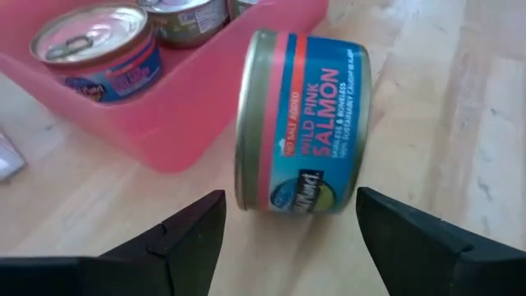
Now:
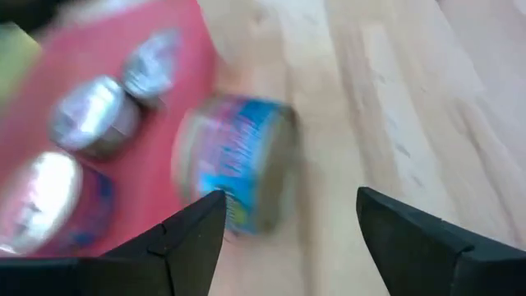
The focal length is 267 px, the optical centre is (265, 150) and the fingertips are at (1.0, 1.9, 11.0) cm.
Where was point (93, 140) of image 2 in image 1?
[170, 10]
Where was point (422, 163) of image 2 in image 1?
[502, 214]
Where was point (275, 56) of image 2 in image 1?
[384, 41]
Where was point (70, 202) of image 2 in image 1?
[118, 46]
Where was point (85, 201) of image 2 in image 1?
[131, 53]
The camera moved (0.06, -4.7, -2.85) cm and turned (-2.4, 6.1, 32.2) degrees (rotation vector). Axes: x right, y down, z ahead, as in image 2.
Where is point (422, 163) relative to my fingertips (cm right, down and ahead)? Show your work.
Match in image 1: (502, 214)
Lens distortion: small
Without the rotation = (502, 214) rotated by (2.4, -6.1, -32.2) degrees = (452, 81)
Shift in y = 81 − 163 = -82 px
Pixels from centre = 81 − 150 = -69 px
Depth = (focal length × move down − pixels from centre × move ahead) / shift = (267 × (-4.7) − (-69) × (-2.85)) / (-82) = (-1254.9 − 196.65) / (-82) = -1451.55 / (-82) = 17.7 cm
Right of the camera = (x − centre x) × depth / focal length = (422 − 265) × 17.7 / 267 = 10.4 cm
Down from the camera = (y − centre y) × depth / focal length = (163 − 150) × 17.7 / 267 = 0.9 cm
Offset = (right, down, depth) − fingertips = (10.4, 0.9, 17.7) − (1.0, 1.9, 11.0) = (9.4, -1.0, 6.7) cm
If I closed now, would that point be between the fingertips? no
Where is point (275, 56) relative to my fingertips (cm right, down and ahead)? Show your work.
Match in image 1: (384, 41)
Lens distortion: small
Without the rotation = (384, 41) rotated by (2.4, -6.1, -32.2) degrees = (277, -8)
Shift in y = -8 − 56 = -64 px
Pixels from centre = -8 − 150 = -158 px
Depth = (focal length × move down − pixels from centre × move ahead) / shift = (267 × (-4.7) − (-158) × (-2.85)) / (-64) = (-1254.9 − 450.3) / (-64) = -1705.2 / (-64) = 26.6 cm
Right of the camera ≈ 1.1 cm
Down from the camera ≈ -9.5 cm
Offset = (right, down, depth) − fingertips = (1.1, -9.5, 26.6) − (1.0, 1.9, 11.0) = (0.1, -11.4, 15.6) cm
If I closed now, would that point be between the fingertips? no
